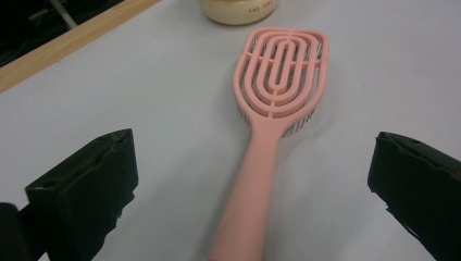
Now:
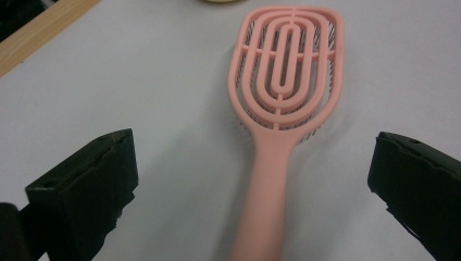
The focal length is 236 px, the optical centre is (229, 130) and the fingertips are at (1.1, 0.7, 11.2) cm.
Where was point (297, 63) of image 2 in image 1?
[290, 68]
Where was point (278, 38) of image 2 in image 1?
[276, 50]
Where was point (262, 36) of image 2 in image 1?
[264, 48]
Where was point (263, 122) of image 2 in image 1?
[260, 111]
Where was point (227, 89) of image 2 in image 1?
[232, 86]
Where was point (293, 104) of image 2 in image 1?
[285, 98]
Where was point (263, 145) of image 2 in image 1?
[258, 129]
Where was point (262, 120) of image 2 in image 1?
[259, 110]
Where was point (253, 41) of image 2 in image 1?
[256, 51]
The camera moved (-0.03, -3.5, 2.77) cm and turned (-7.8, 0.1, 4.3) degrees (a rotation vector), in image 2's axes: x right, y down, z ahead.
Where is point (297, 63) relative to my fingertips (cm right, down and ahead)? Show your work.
Same point in image 1: (290, 68)
Lens distortion: small
Corrected for the turn = (290, 68) rotated by (7.8, -0.1, -4.3) degrees = (286, 28)
Disparity in y = 28 - 63 = -35 px
Pixels from centre = 28 - 130 = -102 px
Depth = (focal length · move down - pixels from centre · move ahead) / disparity = (236 · (-3.5) - (-102) · 2.77) / (-35) = (-826 - (-282.54)) / (-35) = -543.46 / (-35) = 15.5 cm
Right of the camera = (x - centre x) · depth / focal length = (297 - 229) · 15.5 / 236 = 4.5 cm
Down from the camera = (y - centre y) · depth / focal length = (63 - 130) · 15.5 / 236 = -4.4 cm
From the fingertips = (right, down, depth) - fingertips = (4.5, -4.4, 15.5) - (1.1, 0.7, 11.2) = (3.4, -5.1, 4.3) cm
Between the fingers? no
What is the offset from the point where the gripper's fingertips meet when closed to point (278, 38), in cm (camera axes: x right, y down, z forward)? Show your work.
Same point in image 1: (276, 50)
Lens distortion: small
Corrected for the turn = (276, 50) rotated by (7.8, -0.1, -4.3) degrees = (271, 9)
Disparity in y = 9 - 38 = -29 px
Pixels from centre = 9 - 130 = -121 px
Depth = (focal length · move down - pixels from centre · move ahead) / disparity = (236 · (-3.5) - (-121) · 2.77) / (-29) = (-826 - (-335.17)) / (-29) = -490.83 / (-29) = 16.9 cm
Right of the camera = (x - centre x) · depth / focal length = (278 - 229) · 16.9 / 236 = 3.5 cm
Down from the camera = (y - centre y) · depth / focal length = (38 - 130) · 16.9 / 236 = -6.6 cm
From the fingertips = (right, down, depth) - fingertips = (3.5, -6.6, 16.9) - (1.1, 0.7, 11.2) = (2.4, -7.3, 5.7) cm
Between the fingers? no
